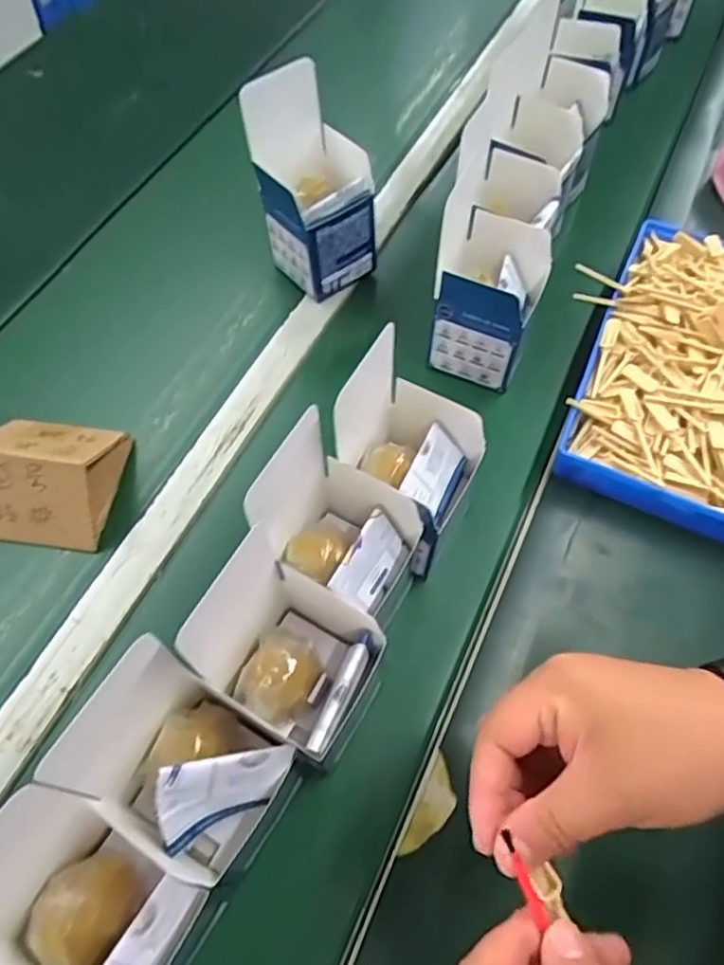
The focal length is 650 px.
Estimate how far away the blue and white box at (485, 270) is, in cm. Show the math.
Endpoints: (512, 153), (474, 383)
True size ≈ 21.3 cm
Size in the image = sqrt((512 - 474)^2 + (383 - 153)^2) = 233 px
Distance from the camera = focal length * true size / size in the image = 650 * 21.3 / 233 = 59.4 cm
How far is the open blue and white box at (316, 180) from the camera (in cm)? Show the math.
Endpoints: (290, 62), (340, 291)
True size ≈ 22.6 cm
Size in the image = sqrt((340 - 290)^2 + (291 - 62)^2) = 234 px
Distance from the camera = focal length * true size / size in the image = 650 * 22.6 / 234 = 62.8 cm
